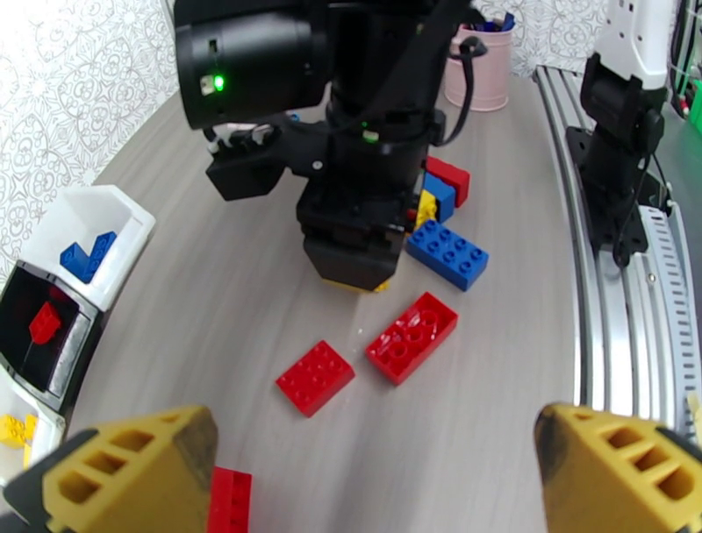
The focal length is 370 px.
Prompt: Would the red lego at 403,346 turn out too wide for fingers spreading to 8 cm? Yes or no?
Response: no

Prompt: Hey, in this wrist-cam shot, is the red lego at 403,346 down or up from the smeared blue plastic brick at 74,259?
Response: down

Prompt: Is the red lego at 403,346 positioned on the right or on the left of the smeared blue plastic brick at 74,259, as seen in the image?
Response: right

